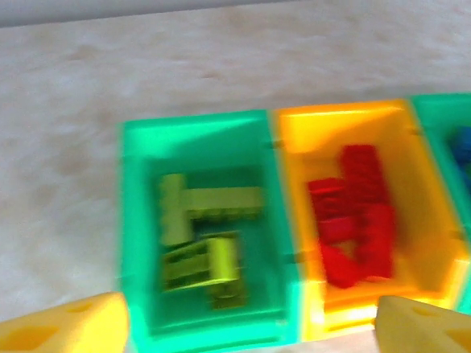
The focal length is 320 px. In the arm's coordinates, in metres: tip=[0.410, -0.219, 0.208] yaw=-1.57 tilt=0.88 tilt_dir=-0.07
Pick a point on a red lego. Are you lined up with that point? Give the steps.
Red lego: at (342, 271)
Spot straight below the gripper: (231, 326)
Offset right in the picture ≈ 0.090 m
Offset up in the picture ≈ 0.043 m
Picture right, in the arm's axes = (cos(yaw), sin(yaw)) = (cos(-1.57), sin(-1.57)) = (0.001, -1.000)
Picture up, in the arm's axes = (-sin(yaw), cos(yaw)) = (1.000, 0.001)
Move = offset right × picture right + offset up × picture up = 0.090 × (0.001, -1.000) + 0.043 × (1.000, 0.001) = (0.043, -0.090) m
New position = tip + move = (0.410, -0.219) + (0.043, -0.090) = (0.453, -0.309) m
Length of the move = √(0.043² + (-0.090)²) = 0.100 m
Lined up (within 0.02 m)? 0.100 ≥ 0.02, so no
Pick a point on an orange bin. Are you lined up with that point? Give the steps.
Orange bin: at (431, 249)
Spot straight below the gripper: (231, 326)
Offset right in the picture ≈ 0.156 m
Offset up in the picture ≈ 0.057 m
Picture right, in the arm's axes = (cos(yaw), sin(yaw)) = (cos(-1.57), sin(-1.57)) = (0.001, -1.000)
Picture up, in the arm's axes = (-sin(yaw), cos(yaw)) = (1.000, 0.001)
Move = offset right × picture right + offset up × picture up = 0.156 × (0.001, -1.000) + 0.057 × (1.000, 0.001) = (0.057, -0.156) m
New position = tip + move = (0.410, -0.219) + (0.057, -0.156) = (0.467, -0.375) m
Length of the move = √(0.057² + (-0.156)²) = 0.166 m
Lined up (within 0.02 m)? 0.166 ≥ 0.02, so no
